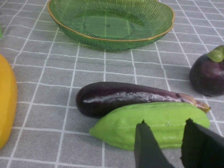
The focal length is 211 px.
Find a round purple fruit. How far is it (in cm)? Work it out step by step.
Location: (211, 75)
Edge pixels: (208, 52), (208, 96)
Size in the image = 96 - 52 = 44 px
Physical size ≈ 6.2 cm
Depth = focal length · physical size / size in the image = 211 · 6.2 / 44 = 29.7 cm
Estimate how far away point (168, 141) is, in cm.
21.6
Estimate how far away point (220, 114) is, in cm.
28.7
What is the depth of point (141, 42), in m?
0.361
